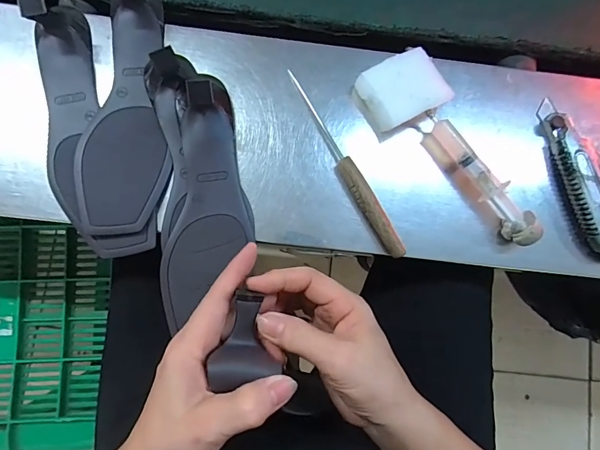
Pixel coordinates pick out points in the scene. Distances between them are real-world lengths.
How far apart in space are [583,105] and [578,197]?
105 millimetres

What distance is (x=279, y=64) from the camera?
0.375 m

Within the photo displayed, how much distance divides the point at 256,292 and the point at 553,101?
346 mm

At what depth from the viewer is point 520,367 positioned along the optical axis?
118.4 centimetres

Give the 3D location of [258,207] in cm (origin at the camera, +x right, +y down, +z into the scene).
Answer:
(-3.8, -1.6, 35.7)

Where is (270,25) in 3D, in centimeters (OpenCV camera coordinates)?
(-3.1, -20.5, 40.1)

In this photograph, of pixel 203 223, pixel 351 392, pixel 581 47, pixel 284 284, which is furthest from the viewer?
pixel 581 47

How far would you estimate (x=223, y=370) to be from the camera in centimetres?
24.0

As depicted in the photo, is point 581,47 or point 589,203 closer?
point 589,203

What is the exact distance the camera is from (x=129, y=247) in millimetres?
346

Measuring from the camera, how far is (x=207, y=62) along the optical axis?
370 millimetres

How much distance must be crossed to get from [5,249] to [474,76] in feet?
2.112

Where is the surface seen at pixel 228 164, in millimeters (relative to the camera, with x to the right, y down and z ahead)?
(-65, -55, 353)

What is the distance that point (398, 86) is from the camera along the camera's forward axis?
0.349 meters

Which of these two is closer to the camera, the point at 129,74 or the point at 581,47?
the point at 129,74

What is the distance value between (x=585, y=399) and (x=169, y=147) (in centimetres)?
140.1

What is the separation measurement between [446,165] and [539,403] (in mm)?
1143

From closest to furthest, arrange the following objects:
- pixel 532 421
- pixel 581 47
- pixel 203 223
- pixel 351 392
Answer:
pixel 351 392
pixel 203 223
pixel 581 47
pixel 532 421

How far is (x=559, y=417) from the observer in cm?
116.0

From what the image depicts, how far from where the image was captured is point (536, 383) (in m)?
1.175

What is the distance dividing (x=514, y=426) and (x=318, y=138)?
4.080 ft

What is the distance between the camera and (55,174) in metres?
0.344

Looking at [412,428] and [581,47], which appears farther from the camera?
[581,47]
